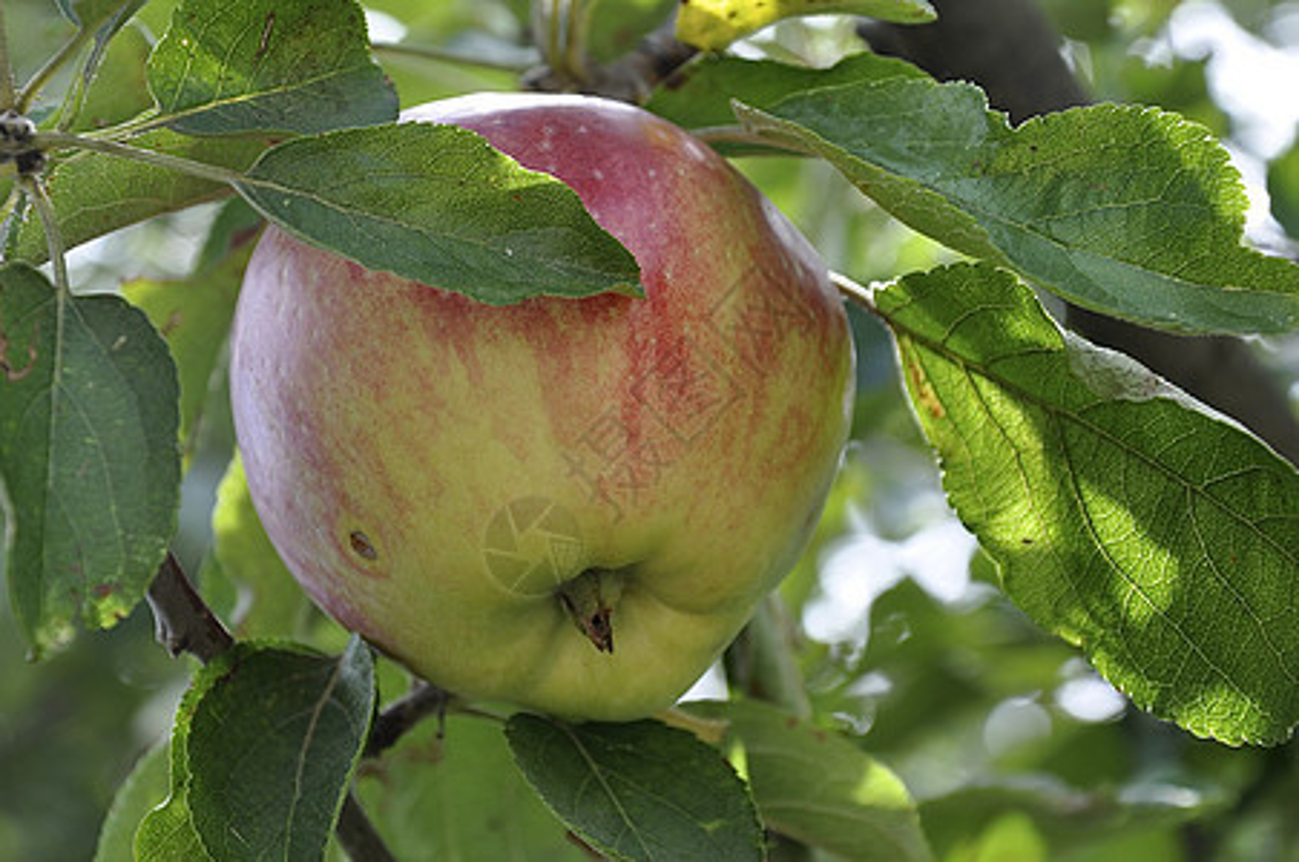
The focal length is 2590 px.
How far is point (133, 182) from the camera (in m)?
0.32
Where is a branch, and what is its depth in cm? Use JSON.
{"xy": [185, 616], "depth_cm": 33.3}
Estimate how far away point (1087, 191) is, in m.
0.32
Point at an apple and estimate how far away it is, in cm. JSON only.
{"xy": [553, 429], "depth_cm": 30.2}
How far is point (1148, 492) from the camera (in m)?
0.32
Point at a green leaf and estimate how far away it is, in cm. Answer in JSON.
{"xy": [438, 214], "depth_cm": 29.3}
